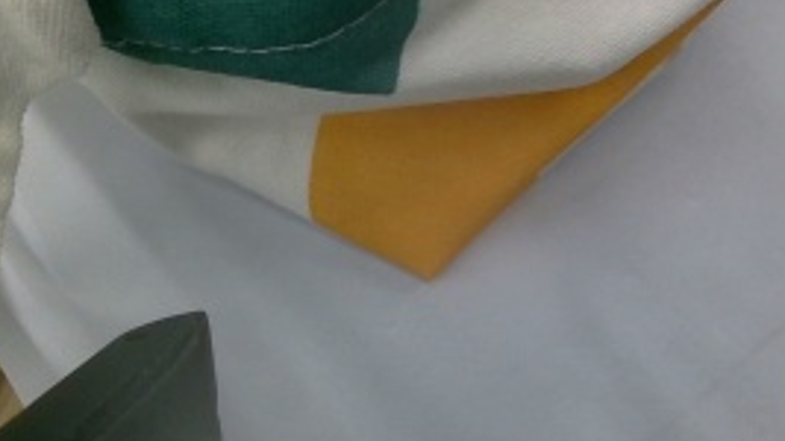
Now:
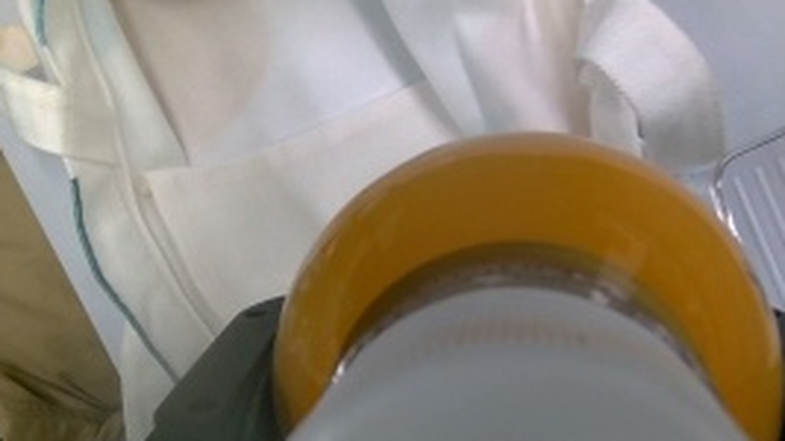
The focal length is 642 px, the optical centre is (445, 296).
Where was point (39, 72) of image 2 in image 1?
out of view
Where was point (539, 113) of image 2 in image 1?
out of view
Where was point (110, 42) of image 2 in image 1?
out of view
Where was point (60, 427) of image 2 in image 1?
out of view
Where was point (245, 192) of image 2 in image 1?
out of view
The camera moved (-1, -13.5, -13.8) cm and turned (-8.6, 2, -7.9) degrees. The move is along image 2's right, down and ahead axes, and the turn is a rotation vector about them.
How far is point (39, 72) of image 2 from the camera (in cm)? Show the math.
In image 1: out of view, so can't triangulate
Depth by eye ≈ 27.1 cm
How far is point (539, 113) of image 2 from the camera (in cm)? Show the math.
In image 1: out of view, so can't triangulate
Depth by eye ≈ 21.6 cm
